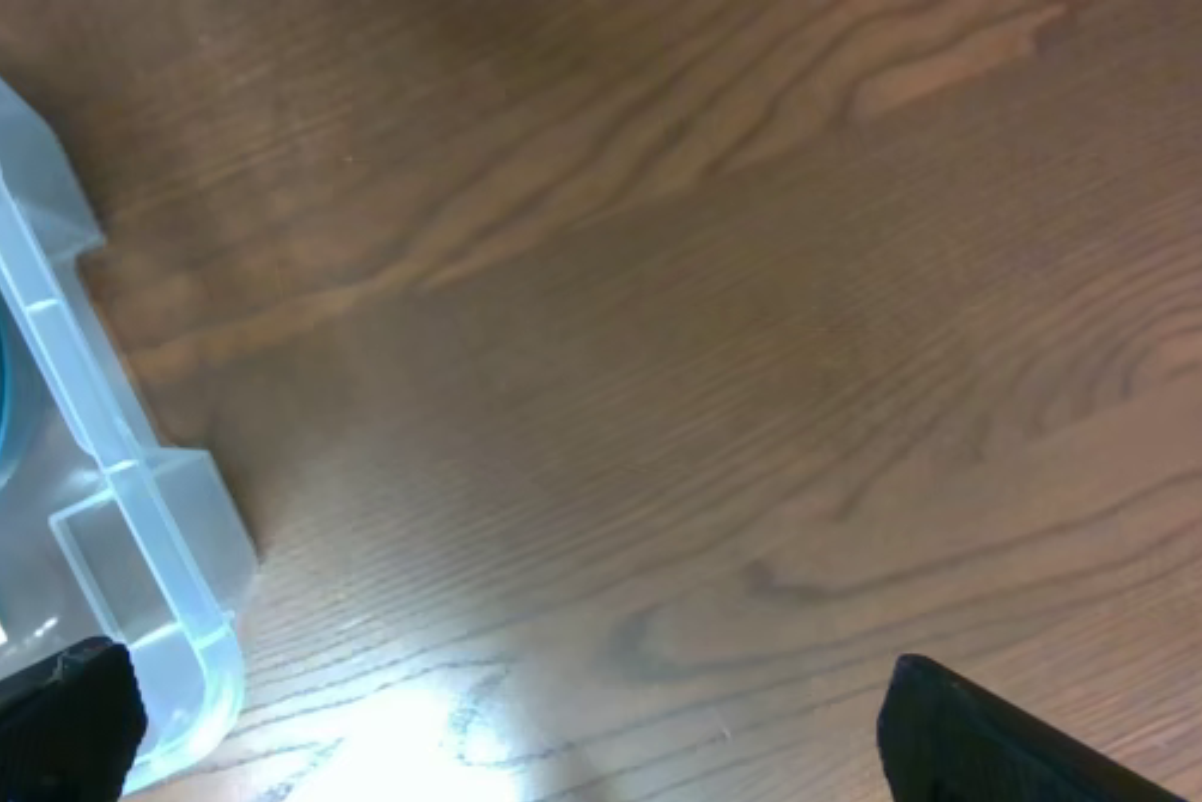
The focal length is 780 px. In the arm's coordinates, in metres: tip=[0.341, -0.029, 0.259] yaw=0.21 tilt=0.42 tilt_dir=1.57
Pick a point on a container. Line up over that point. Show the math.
Container: pixel (104, 542)
Where the gripper would land: (447, 495)
Error right in the image ≈ -0.153 m
Error up in the image ≈ -0.019 m
Image right, in the arm's axes = (cos(yaw), sin(yaw)) = (cos(0.21), sin(0.21)) = (0.978, 0.208)
Image up, in the arm's axes = (-sin(yaw), cos(yaw)) = (-0.208, 0.978)
Move = error right × image right + error up × image up = -0.153 × (0.978, 0.208) + (-0.019) × (-0.208, 0.978) = (-0.146, -0.050) m
New position = tip + move = (0.341, -0.029) + (-0.146, -0.050) = (0.195, -0.079) m
Length of the move = √((-0.146)² + (-0.050)²) = 0.154 m
Lined up already (within 0.02 m)? 0.154 ≥ 0.02, so no
